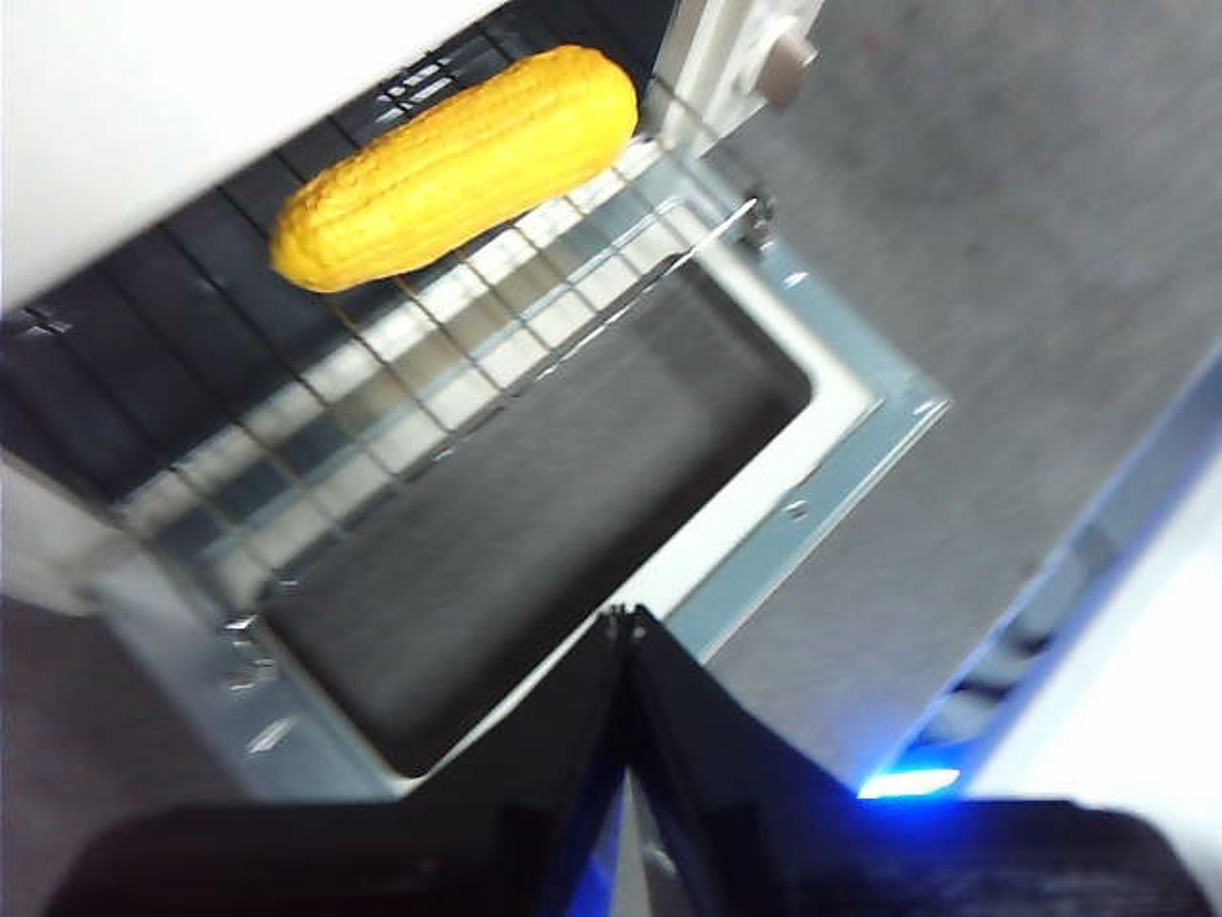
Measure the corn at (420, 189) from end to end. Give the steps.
Real size ≈ 13.8 cm
Opposite edges: (274, 267), (629, 80)
Size in pixels = sqrt((629 - 274)^2 + (267 - 80)^2) = 401 px
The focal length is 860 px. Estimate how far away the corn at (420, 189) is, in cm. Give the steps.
Distance from the camera = focal length * real size / size in pixels = 860 * 13.8 / 401 = 29.6 cm
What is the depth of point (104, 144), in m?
0.161
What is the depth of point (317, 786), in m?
0.321
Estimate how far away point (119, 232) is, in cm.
15.8
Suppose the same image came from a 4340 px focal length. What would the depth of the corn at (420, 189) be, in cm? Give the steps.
Distance from the camera = focal length * real size / size in pixels = 4340 * 13.8 / 401 = 149.4 cm
